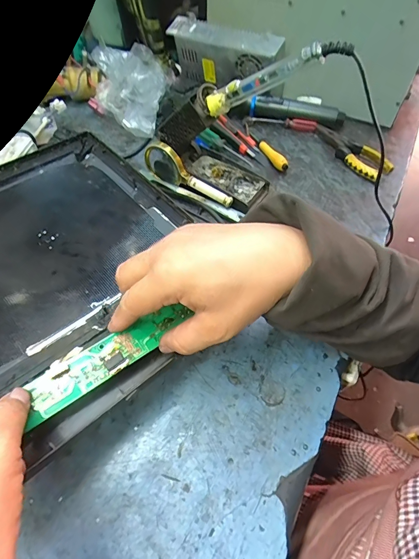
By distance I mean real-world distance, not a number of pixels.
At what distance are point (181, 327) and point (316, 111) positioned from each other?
1.826ft

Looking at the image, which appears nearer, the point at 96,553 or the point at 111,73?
the point at 96,553

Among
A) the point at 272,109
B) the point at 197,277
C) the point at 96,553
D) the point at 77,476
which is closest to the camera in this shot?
the point at 197,277

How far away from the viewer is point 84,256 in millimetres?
371

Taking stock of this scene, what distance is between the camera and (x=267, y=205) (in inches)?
11.14

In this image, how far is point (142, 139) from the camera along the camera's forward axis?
23.75 inches

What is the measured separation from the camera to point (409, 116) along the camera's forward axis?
0.712 m

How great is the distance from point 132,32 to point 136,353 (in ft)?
2.219

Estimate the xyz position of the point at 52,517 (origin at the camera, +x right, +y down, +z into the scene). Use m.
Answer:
(-0.129, 0.195, 0.281)

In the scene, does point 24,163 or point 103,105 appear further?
point 103,105

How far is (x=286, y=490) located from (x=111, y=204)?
0.354 m

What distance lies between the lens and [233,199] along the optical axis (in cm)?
47.1

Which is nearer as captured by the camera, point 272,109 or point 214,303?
point 214,303

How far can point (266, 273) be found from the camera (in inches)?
9.49

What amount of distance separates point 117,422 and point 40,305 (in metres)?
0.135

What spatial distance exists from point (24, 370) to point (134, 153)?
41.1 centimetres

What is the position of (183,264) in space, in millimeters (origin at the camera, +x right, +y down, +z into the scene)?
(-18, -10, 238)

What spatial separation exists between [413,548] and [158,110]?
642 mm

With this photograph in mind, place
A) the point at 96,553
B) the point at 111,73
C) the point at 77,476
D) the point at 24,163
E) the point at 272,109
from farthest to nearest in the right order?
the point at 272,109 → the point at 111,73 → the point at 24,163 → the point at 77,476 → the point at 96,553

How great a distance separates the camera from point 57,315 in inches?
12.92

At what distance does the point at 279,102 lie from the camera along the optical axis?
0.625 meters

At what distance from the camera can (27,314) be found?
12.92 inches

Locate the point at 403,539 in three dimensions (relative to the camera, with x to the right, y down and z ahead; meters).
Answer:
(0.113, 0.151, 0.200)
